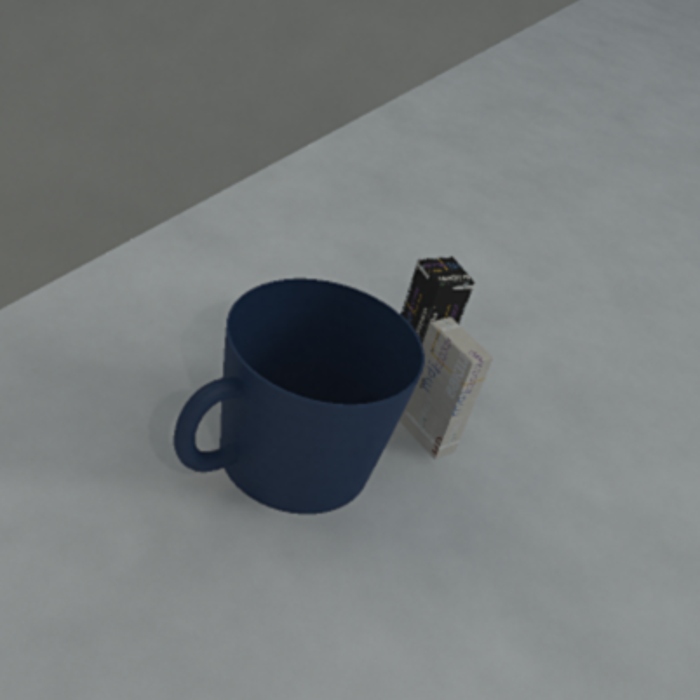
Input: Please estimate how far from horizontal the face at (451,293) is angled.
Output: ~89 deg
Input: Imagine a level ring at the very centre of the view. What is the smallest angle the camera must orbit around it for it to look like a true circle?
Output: ~53 deg
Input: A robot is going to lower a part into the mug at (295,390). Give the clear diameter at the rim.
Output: ~0.09 m
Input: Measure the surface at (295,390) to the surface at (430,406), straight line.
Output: ~0.07 m
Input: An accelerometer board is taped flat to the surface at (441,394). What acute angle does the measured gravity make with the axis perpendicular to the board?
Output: ~90 deg
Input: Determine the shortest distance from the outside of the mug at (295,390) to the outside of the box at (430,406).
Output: ~0.02 m
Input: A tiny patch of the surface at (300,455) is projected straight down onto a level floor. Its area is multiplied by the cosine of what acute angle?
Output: ~84 deg
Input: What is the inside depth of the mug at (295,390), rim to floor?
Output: ~0.08 m
